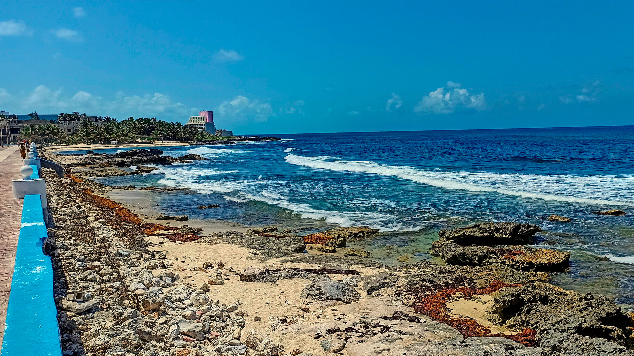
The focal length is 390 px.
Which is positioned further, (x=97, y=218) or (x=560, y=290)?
(x=97, y=218)

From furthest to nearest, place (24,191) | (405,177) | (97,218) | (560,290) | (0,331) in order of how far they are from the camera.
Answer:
1. (405,177)
2. (97,218)
3. (24,191)
4. (560,290)
5. (0,331)

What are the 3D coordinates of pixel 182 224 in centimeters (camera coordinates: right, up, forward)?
(-518, -182, 1498)

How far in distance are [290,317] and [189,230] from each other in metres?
8.29

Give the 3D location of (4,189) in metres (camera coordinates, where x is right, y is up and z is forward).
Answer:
(-10.77, -0.38, 13.36)

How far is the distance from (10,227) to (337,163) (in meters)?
35.8

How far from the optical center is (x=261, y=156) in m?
59.8

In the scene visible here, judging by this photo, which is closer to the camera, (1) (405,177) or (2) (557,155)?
(1) (405,177)

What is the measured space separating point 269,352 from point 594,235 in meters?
11.7

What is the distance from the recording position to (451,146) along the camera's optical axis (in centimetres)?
7481

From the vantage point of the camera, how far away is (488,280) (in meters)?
8.85

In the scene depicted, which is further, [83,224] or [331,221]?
[331,221]

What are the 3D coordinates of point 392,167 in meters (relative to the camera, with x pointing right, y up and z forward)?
(6.92, 0.96, 35.75)

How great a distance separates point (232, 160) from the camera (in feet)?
167

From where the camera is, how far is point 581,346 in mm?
5352

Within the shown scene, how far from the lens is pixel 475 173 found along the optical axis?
2950cm

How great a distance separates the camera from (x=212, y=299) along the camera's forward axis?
7285 millimetres

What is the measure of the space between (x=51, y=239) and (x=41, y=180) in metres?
2.97

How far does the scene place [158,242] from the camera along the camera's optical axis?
12.0 m

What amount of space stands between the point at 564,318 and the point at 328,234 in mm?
7759

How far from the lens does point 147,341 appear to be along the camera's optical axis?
523 centimetres

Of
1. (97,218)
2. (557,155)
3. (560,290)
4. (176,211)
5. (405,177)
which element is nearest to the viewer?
(560,290)

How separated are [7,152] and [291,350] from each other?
47235 mm
